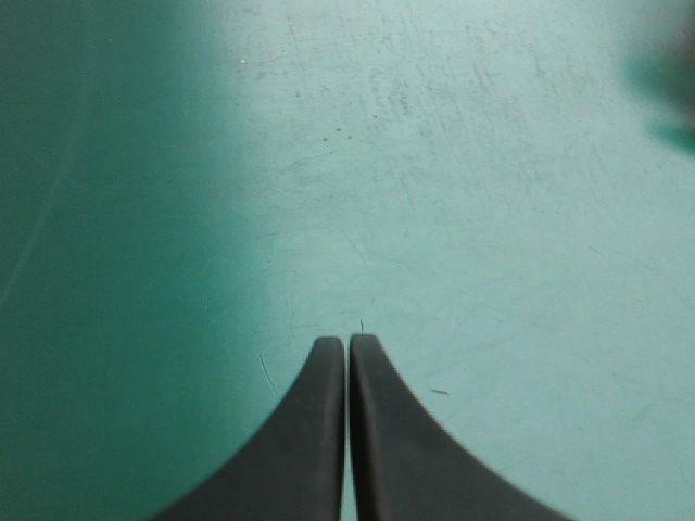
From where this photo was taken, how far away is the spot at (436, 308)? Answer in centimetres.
Approximately 29.5 cm
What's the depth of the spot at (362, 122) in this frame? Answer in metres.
Approximately 0.379 m
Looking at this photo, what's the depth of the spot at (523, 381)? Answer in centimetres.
Approximately 27.4 cm
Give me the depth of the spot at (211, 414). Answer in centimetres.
Approximately 25.4 cm
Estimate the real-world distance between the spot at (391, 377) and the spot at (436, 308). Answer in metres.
Approximately 0.203 m
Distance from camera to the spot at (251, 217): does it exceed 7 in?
Yep
